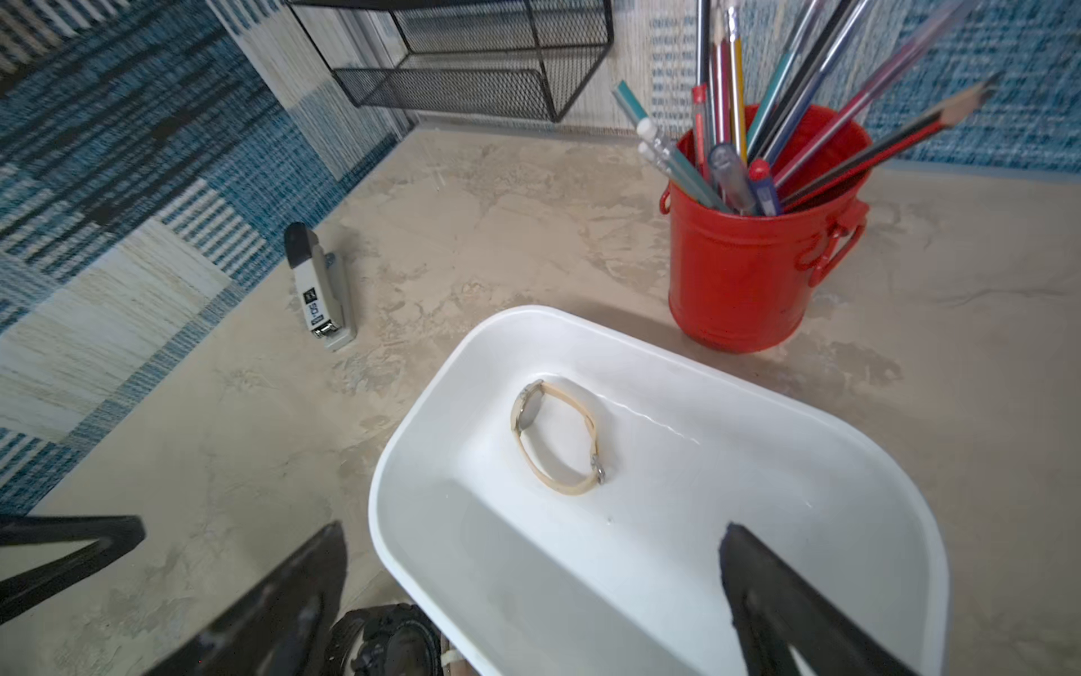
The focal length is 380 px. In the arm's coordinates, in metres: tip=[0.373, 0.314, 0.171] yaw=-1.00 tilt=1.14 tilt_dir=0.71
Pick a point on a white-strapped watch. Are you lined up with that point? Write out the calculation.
White-strapped watch: pixel (527, 404)
Going straight down, the gripper lands at: (612, 608)
Error right in the picture ~ -0.048 m
Error up in the picture ~ 0.118 m
Picture right, in the arm's axes = (cos(yaw), sin(yaw)) = (cos(-1.00), sin(-1.00)) = (0.540, -0.841)
Picture up, in the arm's axes = (-sin(yaw), cos(yaw)) = (0.841, 0.540)
Move = error right * picture right + error up * picture up = -0.048 * (0.540, -0.841) + 0.118 * (0.841, 0.540) = (0.073, 0.104) m
Target = tip + move = (0.373, 0.314) + (0.073, 0.104) = (0.446, 0.418) m
Length of the move = sqrt(0.073**2 + 0.104**2) = 0.127 m
Lined up (within 0.02 m)? 0.127 >= 0.02, so no
